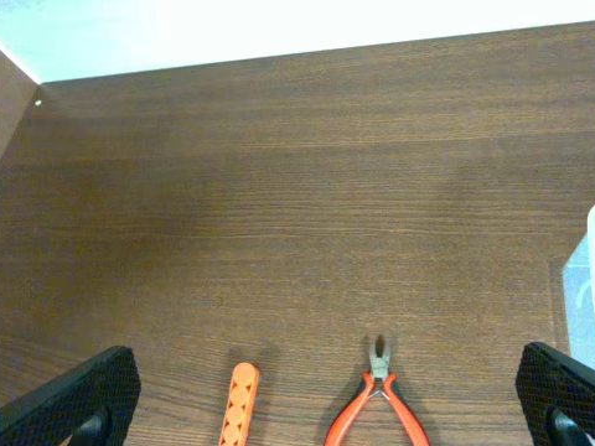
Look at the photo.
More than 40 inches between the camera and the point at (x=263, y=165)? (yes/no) no
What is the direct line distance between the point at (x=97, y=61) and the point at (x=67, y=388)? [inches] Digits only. 23.8
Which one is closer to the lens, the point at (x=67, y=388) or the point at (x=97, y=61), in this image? point at (x=67, y=388)
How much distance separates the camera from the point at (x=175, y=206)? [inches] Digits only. 17.9
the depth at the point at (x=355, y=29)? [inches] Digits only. 18.5
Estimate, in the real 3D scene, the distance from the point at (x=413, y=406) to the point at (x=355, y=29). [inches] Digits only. 16.0
